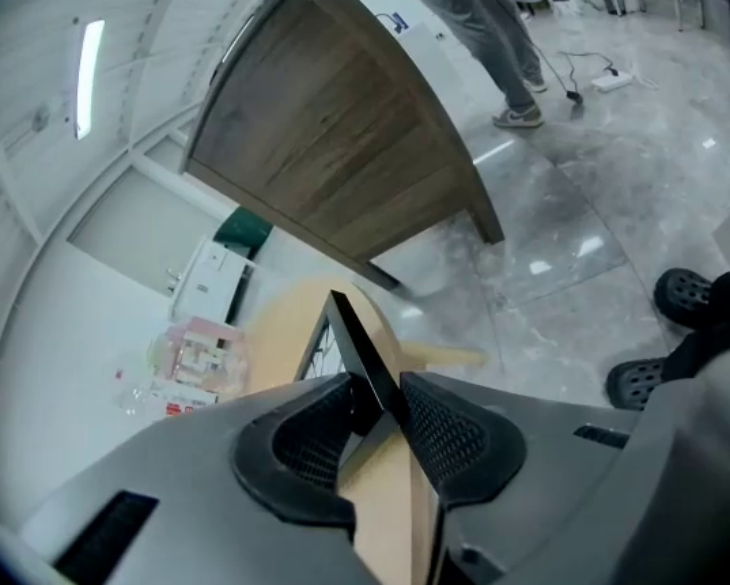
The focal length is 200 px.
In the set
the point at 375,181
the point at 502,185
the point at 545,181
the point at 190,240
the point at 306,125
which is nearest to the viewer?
the point at 306,125

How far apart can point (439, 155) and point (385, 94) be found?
16.0 cm

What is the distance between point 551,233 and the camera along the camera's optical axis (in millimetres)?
454

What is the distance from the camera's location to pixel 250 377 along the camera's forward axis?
33.7 cm

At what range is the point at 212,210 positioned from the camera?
2783mm

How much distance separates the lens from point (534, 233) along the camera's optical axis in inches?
19.29

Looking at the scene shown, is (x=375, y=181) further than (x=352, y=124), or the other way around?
(x=375, y=181)

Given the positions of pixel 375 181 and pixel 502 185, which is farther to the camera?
pixel 502 185

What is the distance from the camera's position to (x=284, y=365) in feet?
0.874

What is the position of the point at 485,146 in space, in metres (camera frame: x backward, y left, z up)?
(-0.709, -0.546, 0.651)

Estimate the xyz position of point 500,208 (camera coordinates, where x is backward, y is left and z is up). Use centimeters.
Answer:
(-59.1, -46.7, 28.0)

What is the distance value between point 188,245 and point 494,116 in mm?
3768

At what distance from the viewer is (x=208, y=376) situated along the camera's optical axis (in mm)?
301

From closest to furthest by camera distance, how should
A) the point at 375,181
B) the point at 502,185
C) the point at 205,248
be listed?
1. the point at 375,181
2. the point at 502,185
3. the point at 205,248

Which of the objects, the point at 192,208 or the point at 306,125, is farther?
the point at 192,208

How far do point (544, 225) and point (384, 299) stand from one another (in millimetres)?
620

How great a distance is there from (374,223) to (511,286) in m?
0.421

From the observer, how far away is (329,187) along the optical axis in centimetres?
41.3

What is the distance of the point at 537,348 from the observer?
0.411m

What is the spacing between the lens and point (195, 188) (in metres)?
2.554

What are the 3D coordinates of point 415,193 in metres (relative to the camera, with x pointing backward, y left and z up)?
(-0.427, -0.114, 0.223)

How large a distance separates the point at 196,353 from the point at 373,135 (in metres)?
0.496

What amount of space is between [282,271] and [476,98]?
2033 mm
